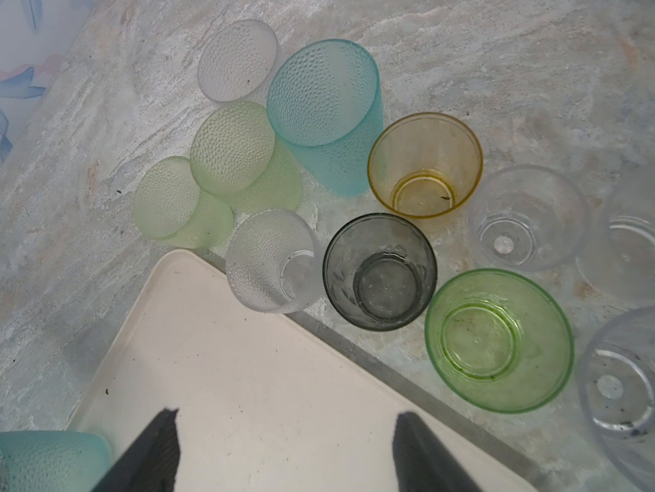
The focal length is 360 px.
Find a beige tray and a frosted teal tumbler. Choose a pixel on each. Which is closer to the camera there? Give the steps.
Beige tray: at (287, 417), depth ≈ 30.2 cm
Frosted teal tumbler: at (325, 110), depth ≈ 24.5 cm
Compare the depths: 24.5 < 30.2
Closer to the camera: frosted teal tumbler
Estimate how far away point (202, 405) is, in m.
0.33
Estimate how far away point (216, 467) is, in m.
0.31
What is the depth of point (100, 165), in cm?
47.6
